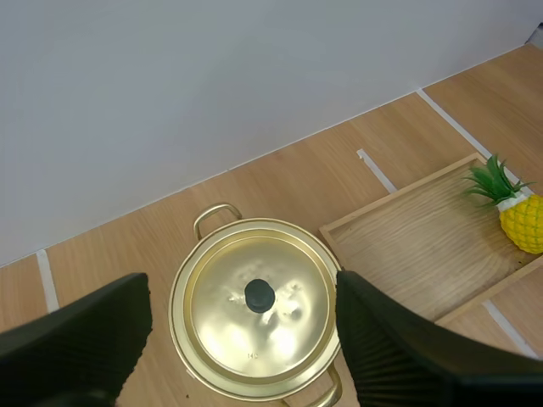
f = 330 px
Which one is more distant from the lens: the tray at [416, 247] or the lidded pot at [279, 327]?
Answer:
The tray.
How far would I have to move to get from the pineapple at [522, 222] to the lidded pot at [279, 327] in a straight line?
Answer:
30.4 centimeters.
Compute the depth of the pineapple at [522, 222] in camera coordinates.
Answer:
37.7 centimeters.
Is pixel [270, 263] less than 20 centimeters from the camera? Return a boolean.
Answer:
False
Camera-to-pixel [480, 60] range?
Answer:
58.7 centimeters.
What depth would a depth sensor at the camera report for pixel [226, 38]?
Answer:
30.1 centimeters.
